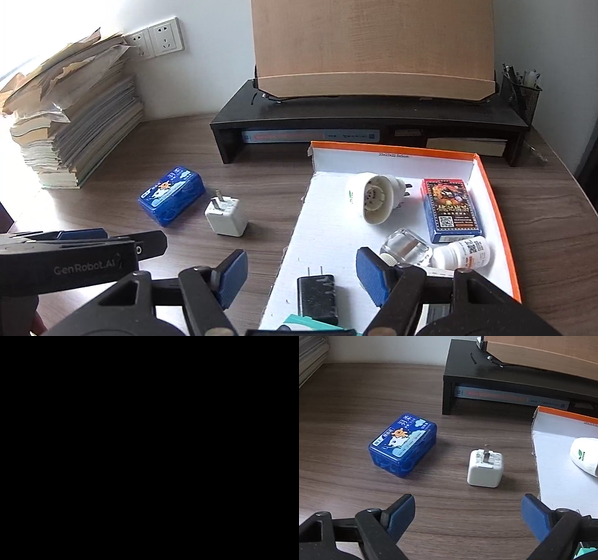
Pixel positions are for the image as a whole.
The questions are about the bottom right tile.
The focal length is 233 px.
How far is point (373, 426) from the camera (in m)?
0.36
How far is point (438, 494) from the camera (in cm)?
28.0
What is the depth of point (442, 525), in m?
0.25
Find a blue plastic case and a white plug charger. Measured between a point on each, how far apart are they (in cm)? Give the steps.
Blue plastic case: pixel (402, 447), depth ≈ 28.5 cm
White plug charger: pixel (485, 467), depth ≈ 26.8 cm
Difference across the image ≈ 10.5 cm
Depth difference = 28.5 − 26.8 = 1.7 cm
Straight-line distance = √(difference across the image² + depth difference²) = √(10.5² + 1.7²) = 10.6 cm
